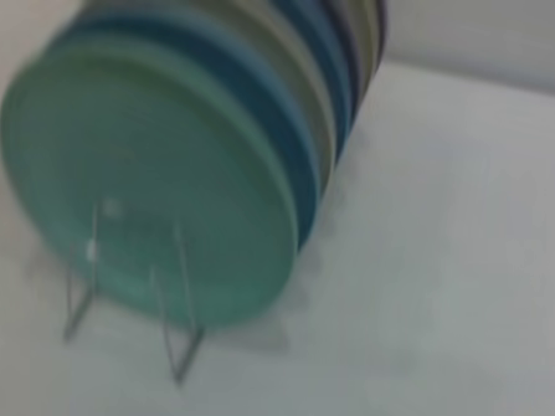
> In a 1x2 grid whose cells are indexed by decreasing x, which cell contains the teal-green plate located at [121, 131], column 0 or column 1?
Column 1
> If you covered the right half of this photo with your hand, would most of the teal-green plate located at [121, 131] still be visible?
Yes
